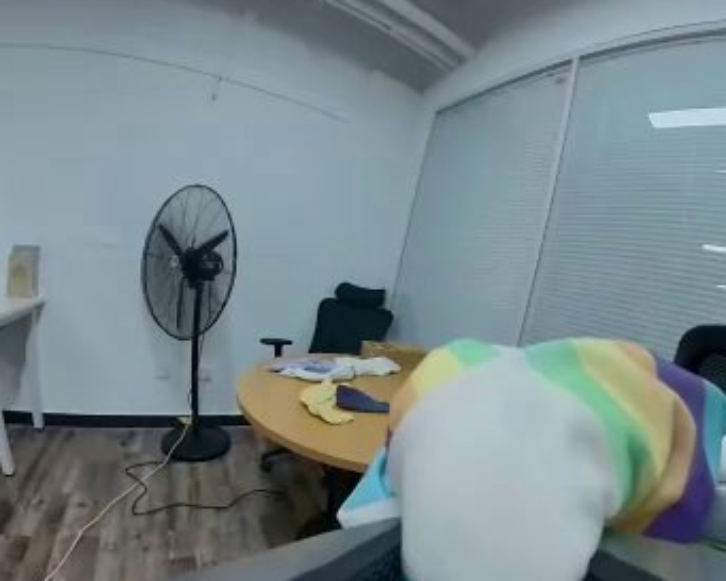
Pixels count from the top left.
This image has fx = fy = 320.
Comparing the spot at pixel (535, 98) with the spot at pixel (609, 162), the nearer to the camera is the spot at pixel (609, 162).
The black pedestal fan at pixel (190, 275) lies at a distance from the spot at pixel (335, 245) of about 0.90 metres.
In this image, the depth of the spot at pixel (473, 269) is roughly 1.53 metres.
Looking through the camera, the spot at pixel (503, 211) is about 1.41 metres away.
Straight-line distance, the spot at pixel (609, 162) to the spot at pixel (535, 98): 0.61 metres.
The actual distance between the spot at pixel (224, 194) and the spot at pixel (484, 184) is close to 1.45 metres.
